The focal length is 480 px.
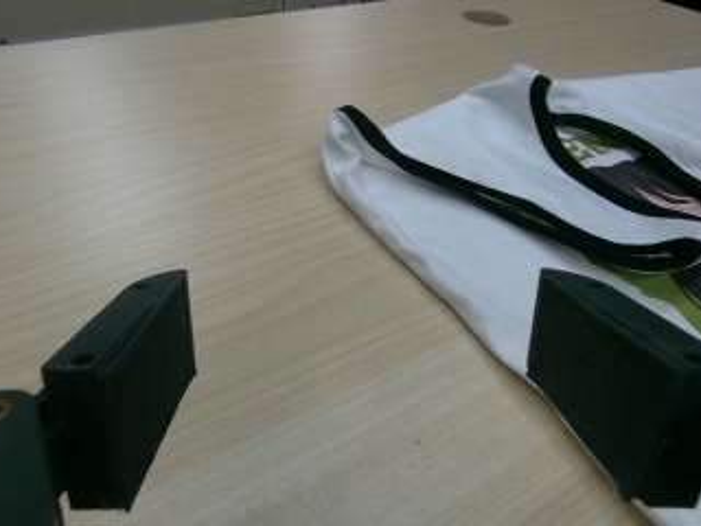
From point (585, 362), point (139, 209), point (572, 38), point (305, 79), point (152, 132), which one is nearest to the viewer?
point (585, 362)

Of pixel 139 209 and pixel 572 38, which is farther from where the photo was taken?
pixel 572 38

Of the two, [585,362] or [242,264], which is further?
[242,264]

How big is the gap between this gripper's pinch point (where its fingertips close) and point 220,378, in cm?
7.8

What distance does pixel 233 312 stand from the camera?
7.32 inches

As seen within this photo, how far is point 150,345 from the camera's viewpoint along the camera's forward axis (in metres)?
0.078

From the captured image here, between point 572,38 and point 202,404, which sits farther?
point 572,38

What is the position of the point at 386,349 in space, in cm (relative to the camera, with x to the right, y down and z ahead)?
(1.3, 3.3, 18.0)

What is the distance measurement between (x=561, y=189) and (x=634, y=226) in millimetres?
38

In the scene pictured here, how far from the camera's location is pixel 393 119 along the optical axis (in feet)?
1.029

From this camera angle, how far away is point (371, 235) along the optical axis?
0.746 feet

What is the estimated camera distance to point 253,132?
0.287m

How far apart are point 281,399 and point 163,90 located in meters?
0.253

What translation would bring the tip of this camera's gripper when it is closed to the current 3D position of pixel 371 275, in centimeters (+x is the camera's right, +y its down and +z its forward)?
(0.6, -0.2, 9.4)

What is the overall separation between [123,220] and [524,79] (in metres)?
0.245

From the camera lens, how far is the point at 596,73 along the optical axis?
402 millimetres

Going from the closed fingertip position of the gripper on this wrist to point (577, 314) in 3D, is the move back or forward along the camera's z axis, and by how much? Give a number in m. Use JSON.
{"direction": "back", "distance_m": 0.025}

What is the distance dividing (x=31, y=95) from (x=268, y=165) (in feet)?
0.589

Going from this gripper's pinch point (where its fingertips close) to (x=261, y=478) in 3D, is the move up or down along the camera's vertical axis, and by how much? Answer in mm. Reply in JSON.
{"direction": "down", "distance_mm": 57}

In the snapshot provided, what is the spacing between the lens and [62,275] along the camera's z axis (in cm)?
19.2

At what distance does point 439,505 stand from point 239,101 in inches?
10.63

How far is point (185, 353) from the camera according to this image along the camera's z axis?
96 millimetres

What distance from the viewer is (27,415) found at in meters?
0.058

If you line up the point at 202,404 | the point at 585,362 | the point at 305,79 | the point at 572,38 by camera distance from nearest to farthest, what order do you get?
the point at 585,362
the point at 202,404
the point at 305,79
the point at 572,38

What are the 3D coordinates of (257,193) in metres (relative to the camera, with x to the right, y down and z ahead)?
(-0.048, -0.036, 0.243)

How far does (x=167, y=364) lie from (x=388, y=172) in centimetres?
19.3

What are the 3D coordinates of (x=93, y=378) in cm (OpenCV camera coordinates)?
(-3.5, 1.6, 6.3)
